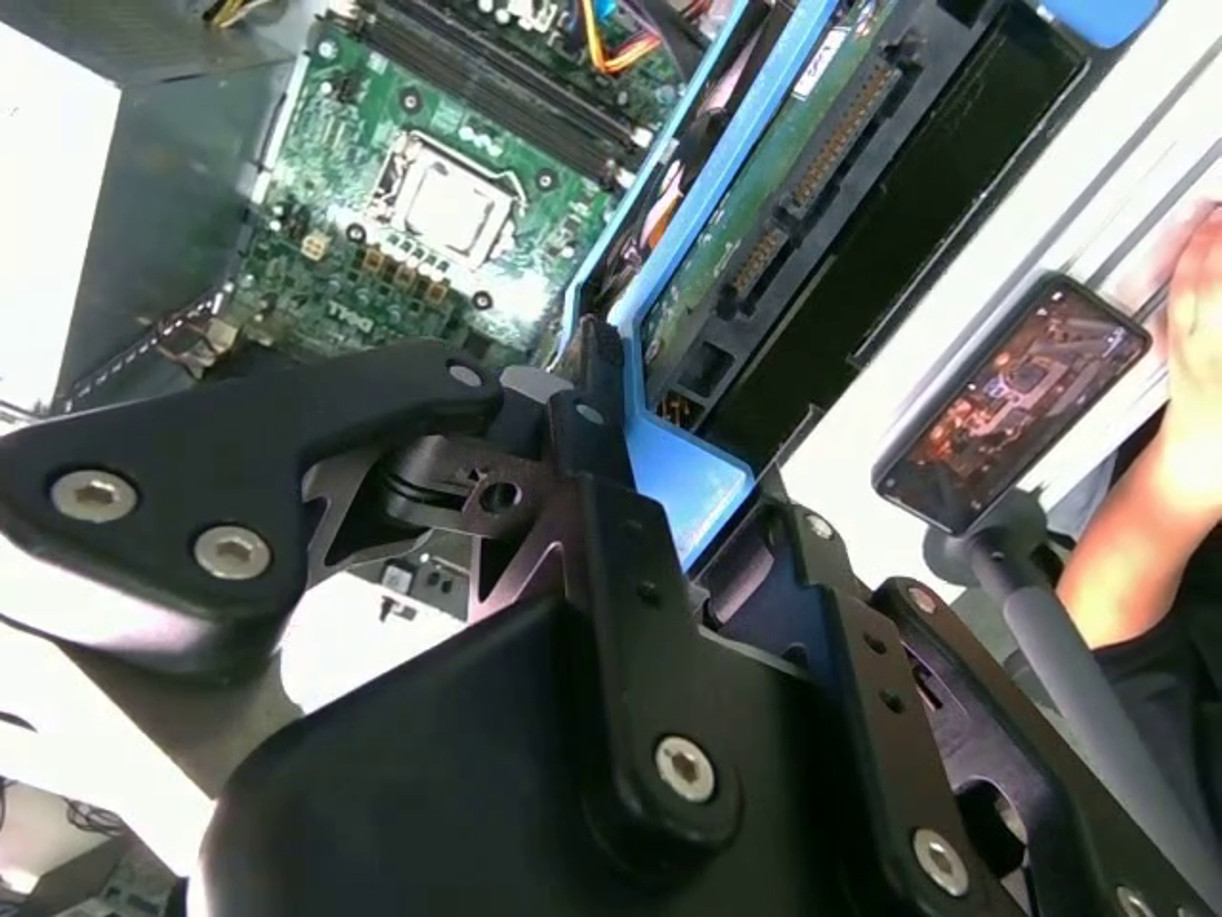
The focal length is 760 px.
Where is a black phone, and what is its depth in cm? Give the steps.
Location: (1066, 344)
Endpoints: (918, 515), (1104, 302)
Size in the image = √((1104 - 918)² + (515 - 302)²) = 283 px
Actual size ≈ 16.3 cm
Depth = focal length × actual size / size in the image = 760 × 16.3 / 283 = 43.8 cm
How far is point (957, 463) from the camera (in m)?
0.473
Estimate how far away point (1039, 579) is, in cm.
46.0
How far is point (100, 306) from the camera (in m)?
0.296
